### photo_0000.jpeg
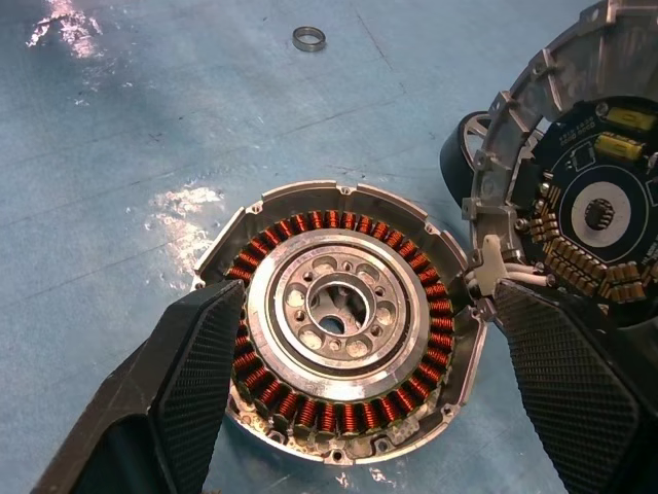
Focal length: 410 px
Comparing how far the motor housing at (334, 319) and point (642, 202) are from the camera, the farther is the motor housing at (334, 319).
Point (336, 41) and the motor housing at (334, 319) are 204 mm apart.
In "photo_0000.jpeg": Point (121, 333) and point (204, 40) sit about 188 mm from each other.
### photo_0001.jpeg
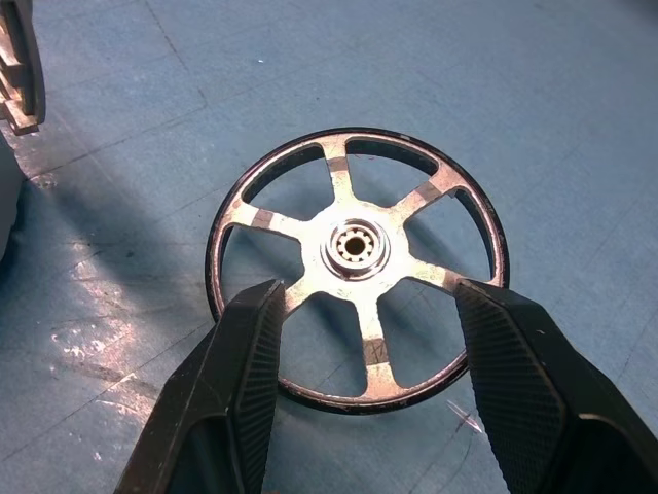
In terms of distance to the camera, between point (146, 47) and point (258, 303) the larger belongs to point (146, 47).
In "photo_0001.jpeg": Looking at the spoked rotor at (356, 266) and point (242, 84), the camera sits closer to the spoked rotor at (356, 266).
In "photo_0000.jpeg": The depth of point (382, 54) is 277 mm.
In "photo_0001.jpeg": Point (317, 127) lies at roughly 171 mm from the camera.
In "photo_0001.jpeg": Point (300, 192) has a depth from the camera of 152 mm.
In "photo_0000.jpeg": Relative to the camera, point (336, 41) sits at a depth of 275 mm.
